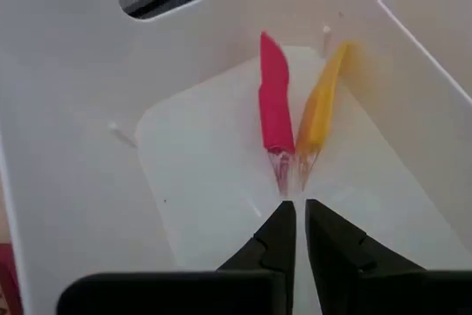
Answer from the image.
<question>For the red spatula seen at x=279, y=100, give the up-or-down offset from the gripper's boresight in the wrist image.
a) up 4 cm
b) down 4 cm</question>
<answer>a)</answer>
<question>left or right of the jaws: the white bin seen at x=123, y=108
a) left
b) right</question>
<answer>a)</answer>
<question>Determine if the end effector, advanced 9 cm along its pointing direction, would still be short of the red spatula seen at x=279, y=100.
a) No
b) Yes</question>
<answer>a)</answer>
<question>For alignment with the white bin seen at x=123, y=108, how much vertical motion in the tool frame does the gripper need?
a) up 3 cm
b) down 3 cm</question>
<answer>a)</answer>
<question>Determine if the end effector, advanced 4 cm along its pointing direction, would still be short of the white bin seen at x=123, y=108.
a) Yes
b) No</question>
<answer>a)</answer>
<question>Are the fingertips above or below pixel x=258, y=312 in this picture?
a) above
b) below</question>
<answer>a)</answer>
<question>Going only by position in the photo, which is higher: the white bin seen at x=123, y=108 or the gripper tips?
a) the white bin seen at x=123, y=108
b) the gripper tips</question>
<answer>a)</answer>
